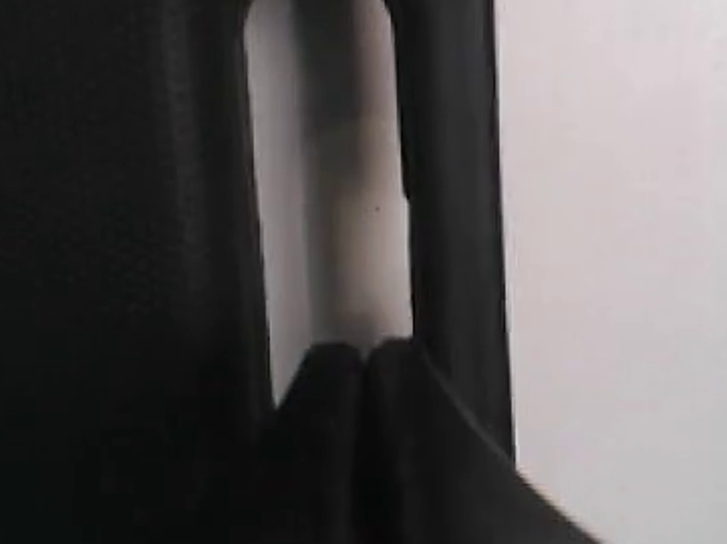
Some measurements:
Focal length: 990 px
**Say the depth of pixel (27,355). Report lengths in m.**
0.12

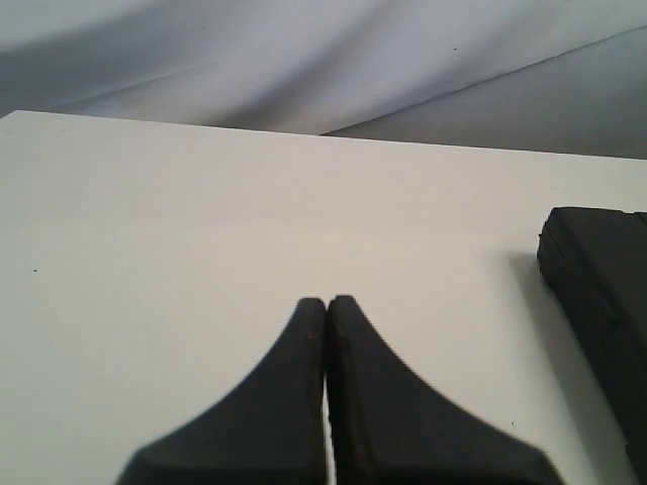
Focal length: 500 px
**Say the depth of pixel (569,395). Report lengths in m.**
0.34

